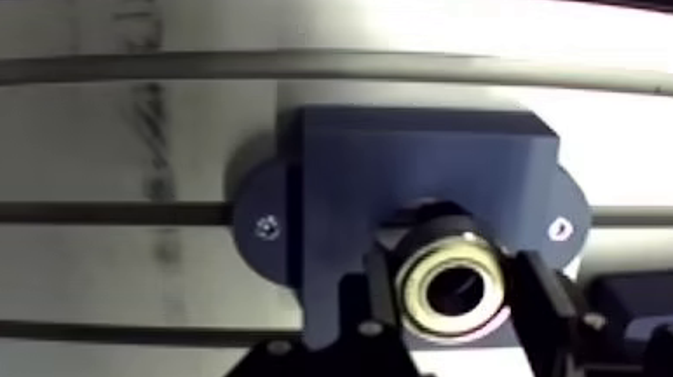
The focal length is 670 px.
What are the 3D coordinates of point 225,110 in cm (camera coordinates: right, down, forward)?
(-3.4, -2.4, 20.5)

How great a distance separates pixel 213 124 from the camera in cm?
20.7

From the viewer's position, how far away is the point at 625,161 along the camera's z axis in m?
0.218

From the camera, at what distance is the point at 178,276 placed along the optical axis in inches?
8.93

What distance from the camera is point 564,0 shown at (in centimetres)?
19.7

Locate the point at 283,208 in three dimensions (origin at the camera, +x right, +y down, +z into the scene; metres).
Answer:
(-0.017, 0.006, 0.209)

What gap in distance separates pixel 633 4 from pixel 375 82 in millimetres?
91

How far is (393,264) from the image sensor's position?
17.4 centimetres

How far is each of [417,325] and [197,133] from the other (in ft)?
0.296

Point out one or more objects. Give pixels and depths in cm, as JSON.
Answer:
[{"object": "bearing", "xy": [450, 280], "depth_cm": 17.7}, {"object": "table", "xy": [20, 105], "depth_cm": 20.0}, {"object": "housing", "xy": [387, 171], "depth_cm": 19.0}]

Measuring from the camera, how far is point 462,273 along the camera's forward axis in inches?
7.00

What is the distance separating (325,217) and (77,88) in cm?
8.8

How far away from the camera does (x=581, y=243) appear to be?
21.7 cm

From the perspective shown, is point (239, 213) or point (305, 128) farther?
point (239, 213)

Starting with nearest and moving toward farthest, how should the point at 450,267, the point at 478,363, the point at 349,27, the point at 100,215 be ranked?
the point at 450,267, the point at 349,27, the point at 100,215, the point at 478,363

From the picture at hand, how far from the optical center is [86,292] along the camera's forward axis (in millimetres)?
228

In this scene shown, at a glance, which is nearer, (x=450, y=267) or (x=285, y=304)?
(x=450, y=267)

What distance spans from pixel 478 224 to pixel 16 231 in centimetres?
15.7
